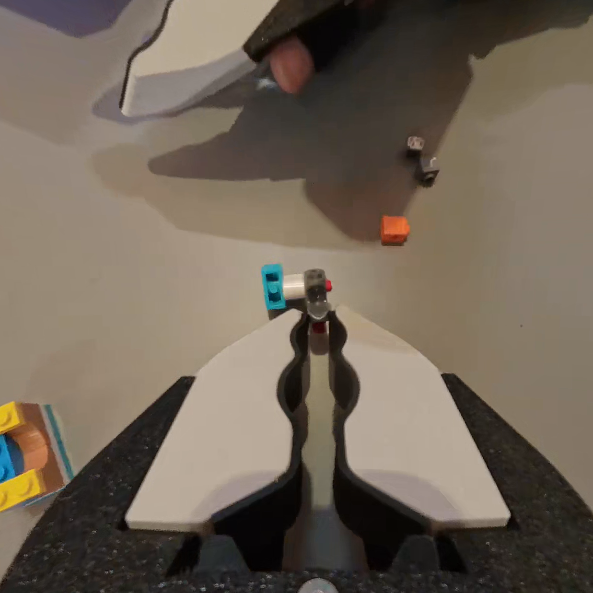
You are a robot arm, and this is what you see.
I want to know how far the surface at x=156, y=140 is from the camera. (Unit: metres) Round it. 0.19 m
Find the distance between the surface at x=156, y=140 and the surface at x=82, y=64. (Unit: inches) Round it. 2 in
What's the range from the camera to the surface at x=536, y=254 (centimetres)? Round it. 17 cm
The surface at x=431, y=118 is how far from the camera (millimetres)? 192 mm
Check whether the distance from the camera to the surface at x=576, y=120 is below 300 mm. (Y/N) Y
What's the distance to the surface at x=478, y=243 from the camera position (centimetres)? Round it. 17 cm
